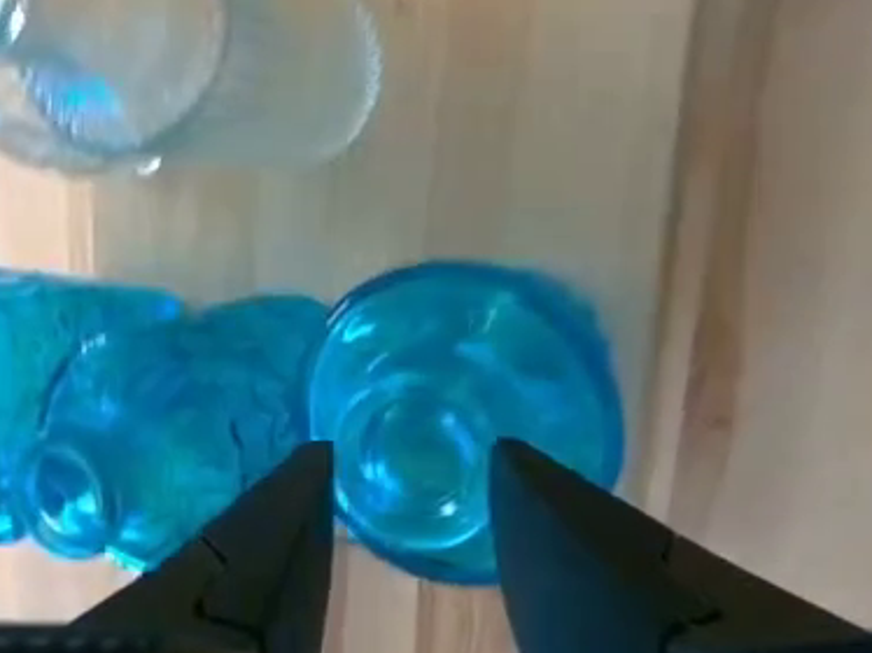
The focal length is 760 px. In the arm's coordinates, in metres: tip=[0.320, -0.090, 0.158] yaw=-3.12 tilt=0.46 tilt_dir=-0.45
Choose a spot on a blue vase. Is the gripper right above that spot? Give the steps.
Blue vase: at (460, 413)
Where the gripper would land: (489, 417)
Error right in the image ≈ -0.005 m
Error up in the image ≈ 0.001 m
Image right, in the arm's axes = (cos(yaw), sin(yaw)) = (cos(-3.12), sin(-3.12)) = (-1.000, -0.022)
Image up, in the arm's axes = (-sin(yaw), cos(yaw)) = (0.022, -1.000)
Move = error right · image right + error up · image up = -0.005 · (-1.000, -0.022) + 0.001 · (0.022, -1.000) = (0.005, -0.001) m
New position = tip + move = (0.320, -0.090) + (0.005, -0.001) = (0.325, -0.091) m
Distance to move = √(0.005² + (-0.001)²) = 0.005 m
Lined up (within 0.02 m)? 0.005 < 0.02, so yes
